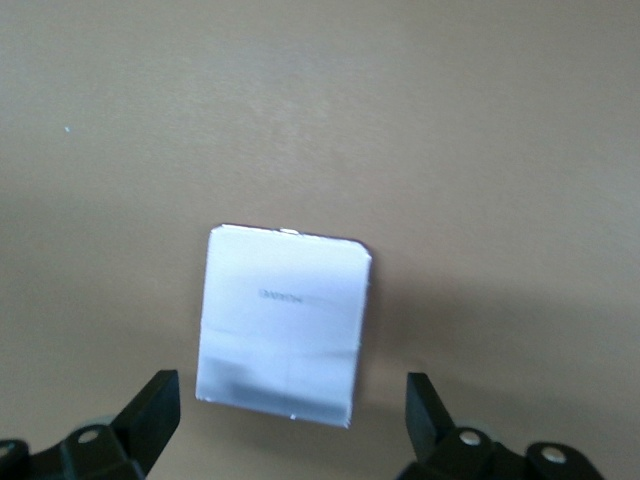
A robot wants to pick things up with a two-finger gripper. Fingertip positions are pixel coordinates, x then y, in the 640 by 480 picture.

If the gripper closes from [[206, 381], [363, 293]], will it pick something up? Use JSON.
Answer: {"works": false, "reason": "finger_hits_object"}

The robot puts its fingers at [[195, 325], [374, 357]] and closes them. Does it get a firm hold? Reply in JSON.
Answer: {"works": true}

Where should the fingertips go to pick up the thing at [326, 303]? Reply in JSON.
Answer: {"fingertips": [[195, 304], [379, 331]]}

